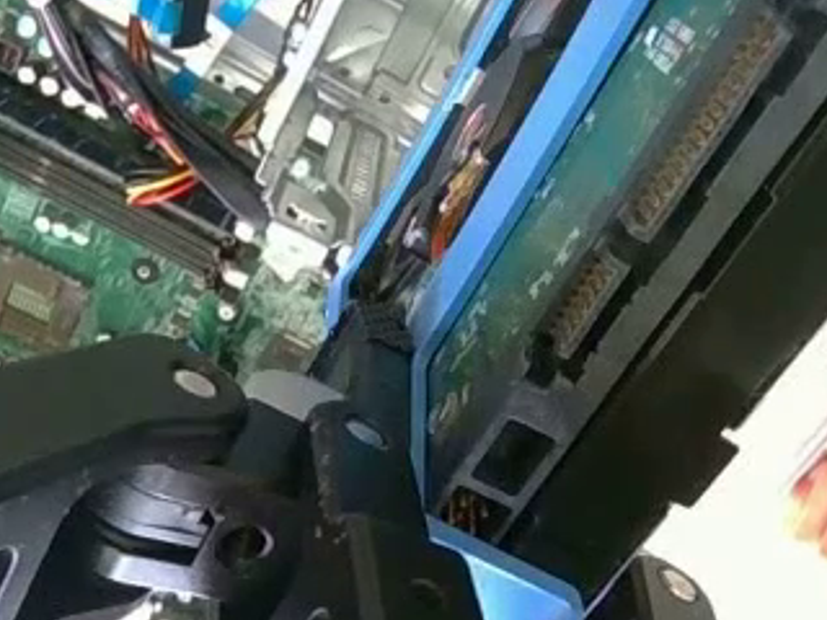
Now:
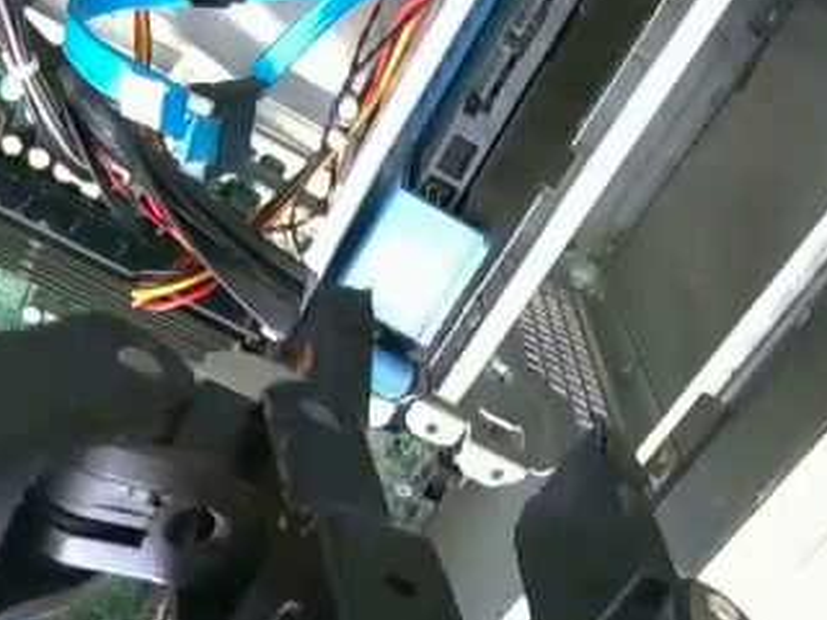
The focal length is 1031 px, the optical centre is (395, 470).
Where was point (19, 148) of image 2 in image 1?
[33, 78]
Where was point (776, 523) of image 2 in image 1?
hidden
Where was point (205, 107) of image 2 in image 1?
out of view
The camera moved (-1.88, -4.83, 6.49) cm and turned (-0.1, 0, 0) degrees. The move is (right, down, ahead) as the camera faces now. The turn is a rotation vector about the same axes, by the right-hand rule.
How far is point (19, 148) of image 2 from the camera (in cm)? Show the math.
In image 1: (33, 78)
Lens distortion: small
With the camera's turn undone = (33, 78) rotated by (0.1, 0, 0) degrees = (33, 76)
Disparity in y = 76 − 148 = -72 px
Pixels from centre = 76 − 470 = -394 px
Depth = (focal length × move down − pixels from centre × move ahead) / disparity = (1031 × (-4.83) − (-394) × 6.49) / (-72) = (-4979.73 − (-2557.06)) / (-72) = -2422.67 / (-72) = 33.6 cm
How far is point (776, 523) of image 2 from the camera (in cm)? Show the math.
In image 1: hidden, so can't triangulate
Depth by eye ≈ 42.6 cm
